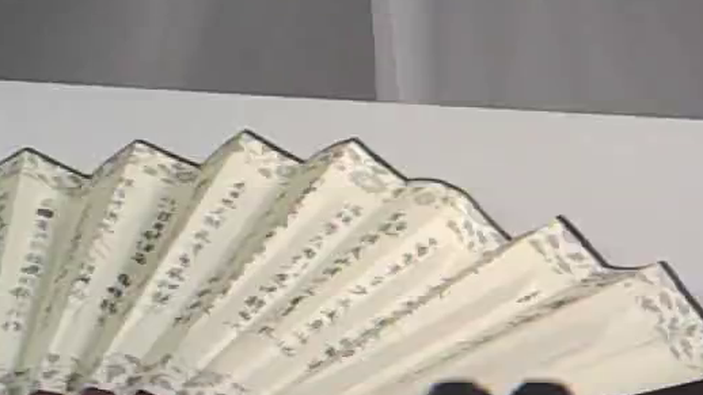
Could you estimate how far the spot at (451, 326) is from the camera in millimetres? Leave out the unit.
476
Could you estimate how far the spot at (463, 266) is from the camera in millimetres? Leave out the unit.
516
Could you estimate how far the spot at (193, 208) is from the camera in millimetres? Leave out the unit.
540
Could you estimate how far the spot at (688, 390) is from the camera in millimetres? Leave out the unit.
448
